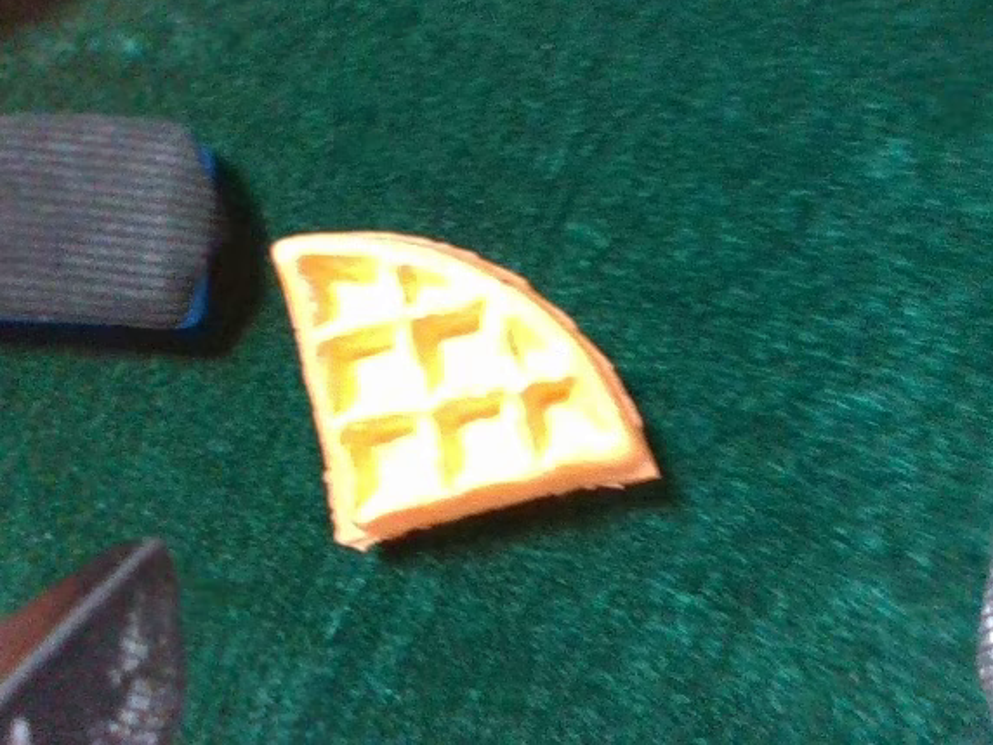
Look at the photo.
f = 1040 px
Set the gripper width for the waffle seen at <464, 402>: how wide is it?
[A] 2.4 cm
[B] 7.1 cm
[C] 4.1 cm
[D] 12.2 cm
[B] 7.1 cm
